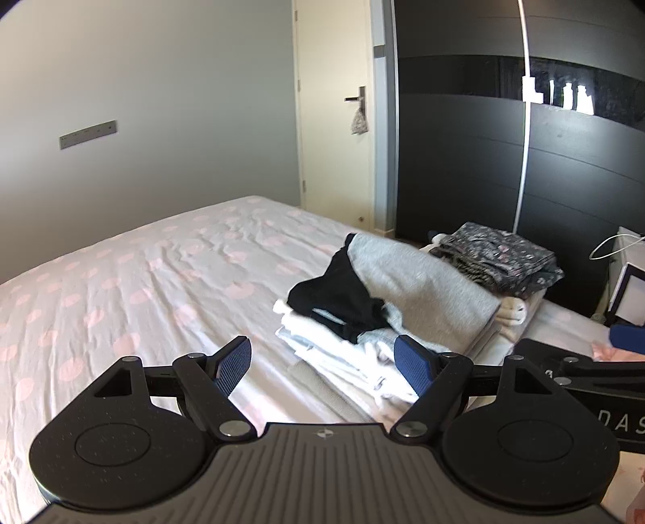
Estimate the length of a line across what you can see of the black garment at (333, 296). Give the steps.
Physical size ≈ 9.3 cm
Edge pixels: (296, 313), (363, 284)
Apparent size = √((363 − 296)² + (313 − 284)²) = 73 px
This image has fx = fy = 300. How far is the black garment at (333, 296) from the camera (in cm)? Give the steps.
Distance = focal length × physical size / apparent size = 300 × 9.3 / 73 = 38.2 cm
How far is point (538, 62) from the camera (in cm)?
87.3
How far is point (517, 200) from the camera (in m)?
1.263
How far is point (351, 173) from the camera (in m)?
2.024
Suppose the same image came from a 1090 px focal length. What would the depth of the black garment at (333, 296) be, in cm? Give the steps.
Distance = focal length × physical size / apparent size = 1090 × 9.3 / 73 = 138.9 cm
